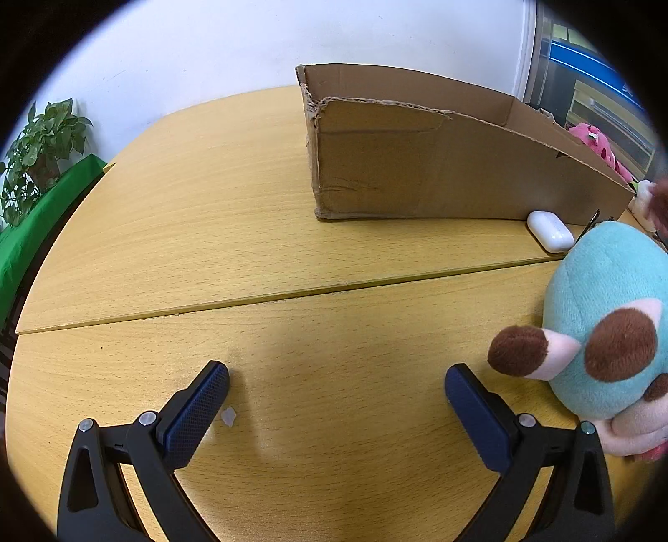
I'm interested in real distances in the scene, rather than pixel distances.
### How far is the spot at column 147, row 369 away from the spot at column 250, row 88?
About 760 millimetres.

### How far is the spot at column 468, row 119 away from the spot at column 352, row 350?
About 149 millimetres.

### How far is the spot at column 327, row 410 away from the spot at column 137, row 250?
About 204 millimetres.

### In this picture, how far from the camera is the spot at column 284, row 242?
About 176 millimetres.

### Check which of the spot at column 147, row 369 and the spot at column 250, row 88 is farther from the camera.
The spot at column 250, row 88.

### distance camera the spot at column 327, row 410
About 111 millimetres.

